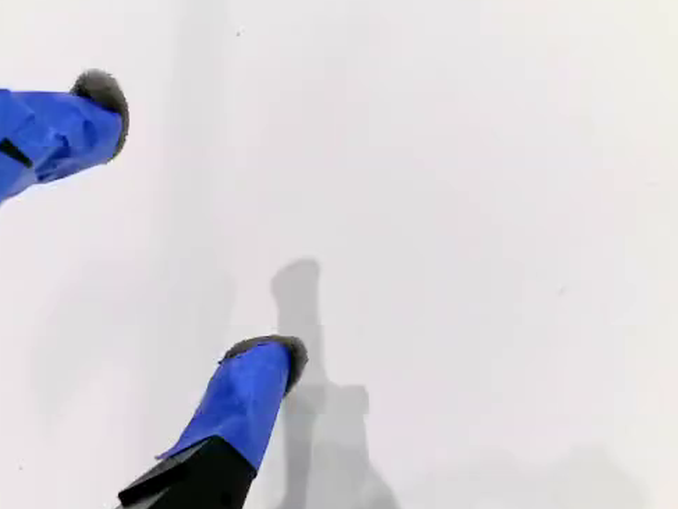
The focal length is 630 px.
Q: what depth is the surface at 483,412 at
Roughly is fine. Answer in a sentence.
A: It's 127mm away.
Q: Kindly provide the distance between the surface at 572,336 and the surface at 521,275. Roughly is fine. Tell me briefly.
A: About 16mm apart.
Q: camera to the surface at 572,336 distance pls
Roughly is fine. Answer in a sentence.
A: The camera is 119mm from the surface at 572,336.
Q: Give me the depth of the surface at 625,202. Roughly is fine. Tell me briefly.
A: 118mm or so.
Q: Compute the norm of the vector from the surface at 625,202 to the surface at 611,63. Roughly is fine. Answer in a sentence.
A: They're about 28mm apart.
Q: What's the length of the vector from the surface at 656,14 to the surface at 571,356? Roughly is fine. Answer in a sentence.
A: It comes to 66mm.
